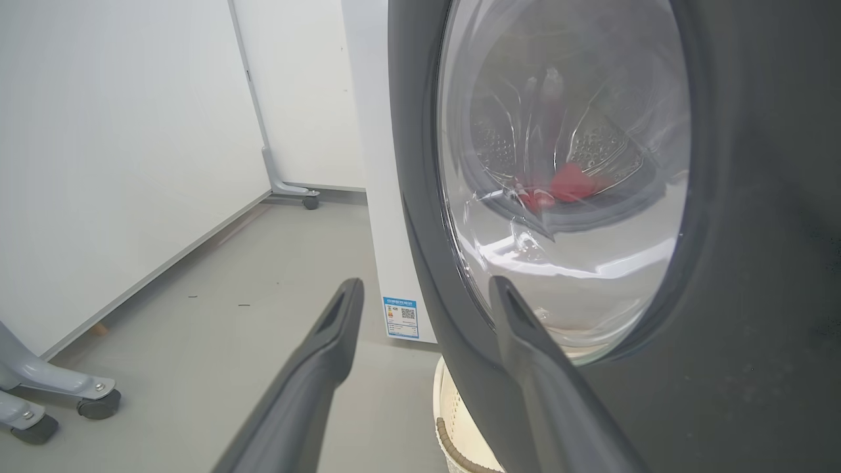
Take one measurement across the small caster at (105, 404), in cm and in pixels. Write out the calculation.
Physical span ≈ 7.1 cm
Edge pixels: (78, 413), (120, 400)
Span in pixels = √((120 − 78)² + (413 − 400)²) = 44 px
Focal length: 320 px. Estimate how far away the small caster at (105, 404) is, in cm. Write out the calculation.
Distance from the camera = focal length × physical span ÷ span in pixels = 320 × 7.1 ÷ 44 = 51.6 cm
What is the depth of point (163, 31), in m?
0.788
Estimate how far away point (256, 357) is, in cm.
63.7
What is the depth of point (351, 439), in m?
0.495
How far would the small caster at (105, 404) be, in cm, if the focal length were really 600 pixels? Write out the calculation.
Distance from the camera = focal length × physical span ÷ span in pixels = 600 × 7.1 ÷ 44 = 96.8 cm
